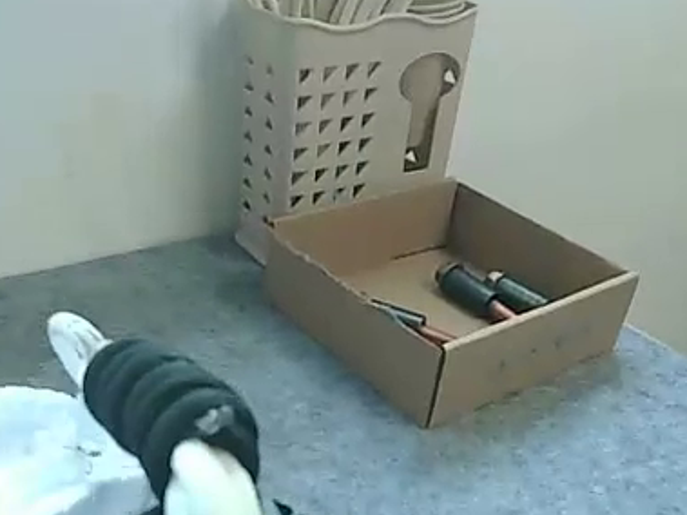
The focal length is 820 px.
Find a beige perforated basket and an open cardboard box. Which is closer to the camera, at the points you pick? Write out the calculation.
Beige perforated basket: pixel (348, 116), depth ≈ 57.0 cm
Open cardboard box: pixel (539, 341), depth ≈ 49.9 cm
Depths: 49.9 < 57.0
Closer to the camera: open cardboard box
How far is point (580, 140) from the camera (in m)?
0.789
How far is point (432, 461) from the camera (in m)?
0.446
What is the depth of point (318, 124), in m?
0.559
